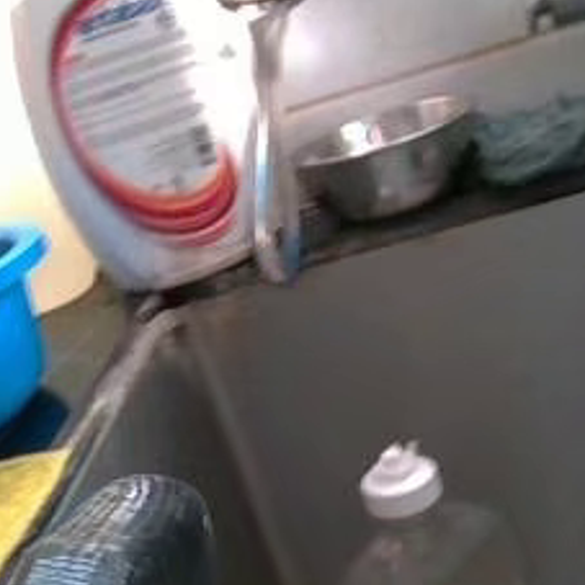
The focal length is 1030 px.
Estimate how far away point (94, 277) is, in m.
0.48
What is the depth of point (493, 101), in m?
0.47
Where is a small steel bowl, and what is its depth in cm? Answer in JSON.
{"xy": [382, 163], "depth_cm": 43.3}
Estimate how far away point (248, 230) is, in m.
0.45
